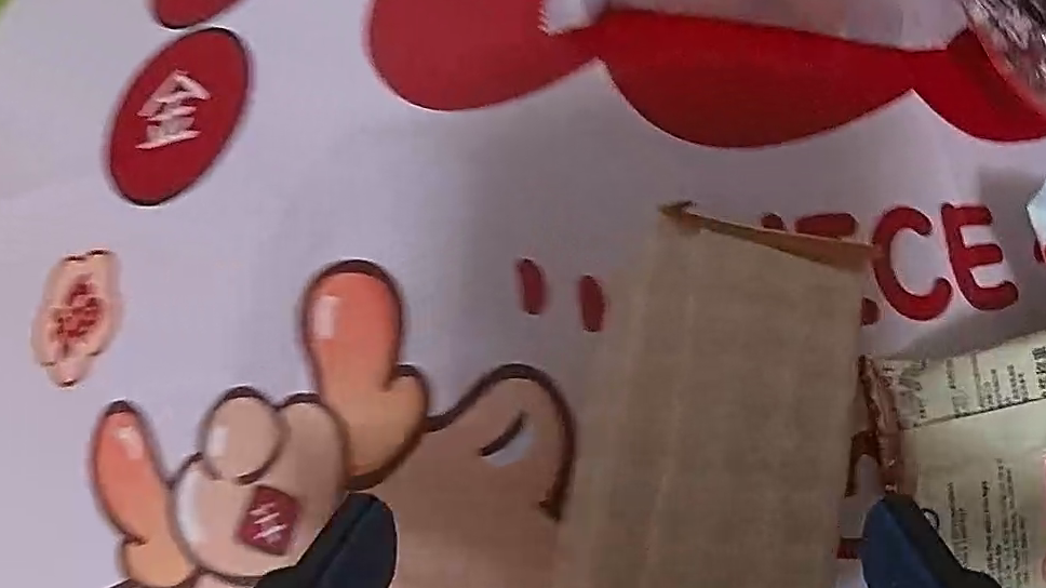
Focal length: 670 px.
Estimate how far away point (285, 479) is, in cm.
13.9
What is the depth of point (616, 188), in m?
0.165
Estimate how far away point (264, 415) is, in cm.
14.3
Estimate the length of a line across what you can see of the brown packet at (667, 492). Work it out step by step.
True span ≈ 5.6 cm
Edges: (575, 477), (837, 522)
Span in the image = √((837 − 575)² + (522 − 477)²) = 266 px
